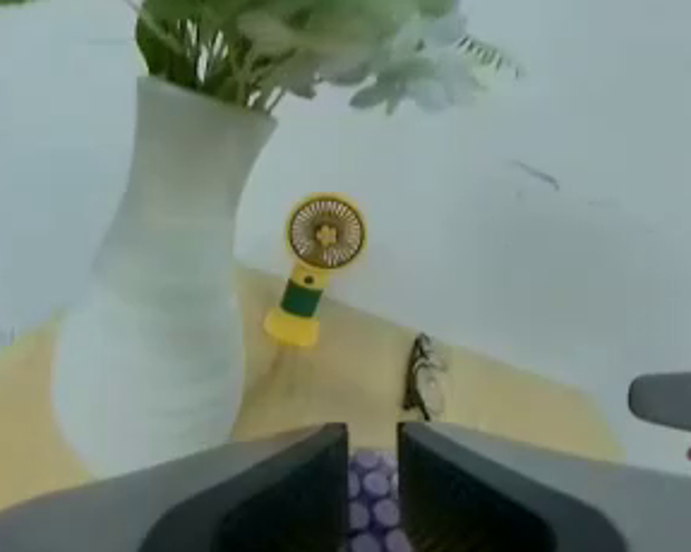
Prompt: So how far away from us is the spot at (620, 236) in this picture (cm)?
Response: 37.8 cm

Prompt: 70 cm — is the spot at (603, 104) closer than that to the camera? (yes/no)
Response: yes

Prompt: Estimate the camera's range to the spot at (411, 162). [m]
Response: 0.386 m

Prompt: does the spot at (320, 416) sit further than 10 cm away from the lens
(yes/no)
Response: yes

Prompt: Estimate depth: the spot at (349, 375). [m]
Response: 0.325 m

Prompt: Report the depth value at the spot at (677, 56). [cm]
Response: 29.2 cm

